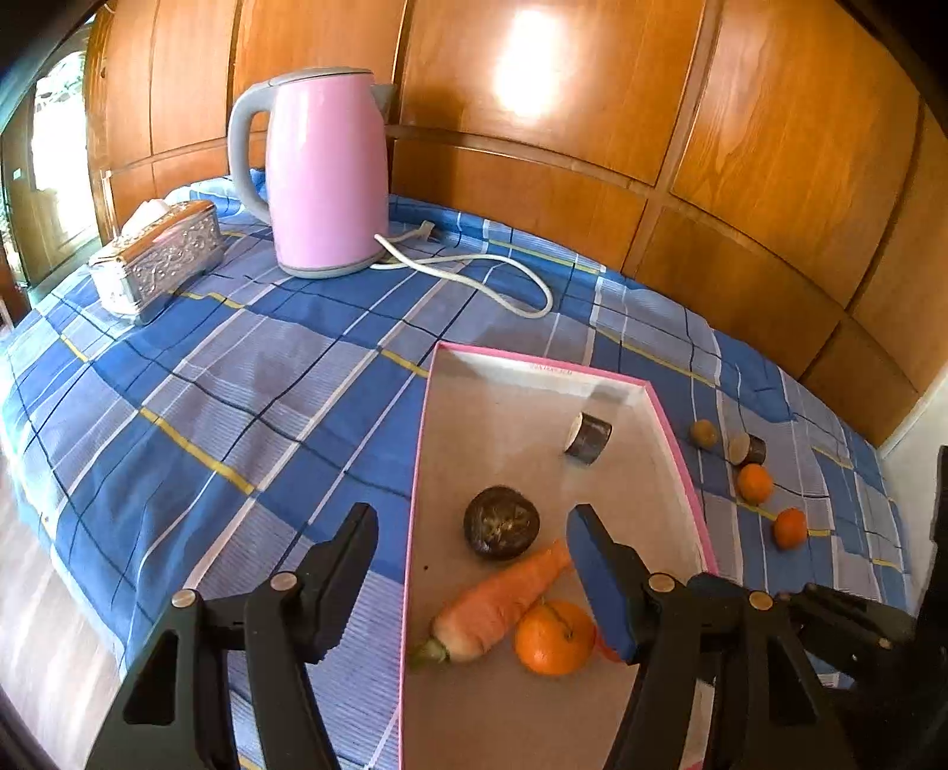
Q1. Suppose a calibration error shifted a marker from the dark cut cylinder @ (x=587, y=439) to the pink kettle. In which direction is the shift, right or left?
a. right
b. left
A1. b. left

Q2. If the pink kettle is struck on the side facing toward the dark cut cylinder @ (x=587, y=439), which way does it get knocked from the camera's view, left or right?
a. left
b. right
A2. a. left

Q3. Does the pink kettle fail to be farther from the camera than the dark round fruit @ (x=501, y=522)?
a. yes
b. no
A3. b. no

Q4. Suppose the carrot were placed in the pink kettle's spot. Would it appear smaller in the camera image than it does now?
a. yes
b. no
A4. a. yes

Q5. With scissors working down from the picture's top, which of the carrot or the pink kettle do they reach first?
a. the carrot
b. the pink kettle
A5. b. the pink kettle

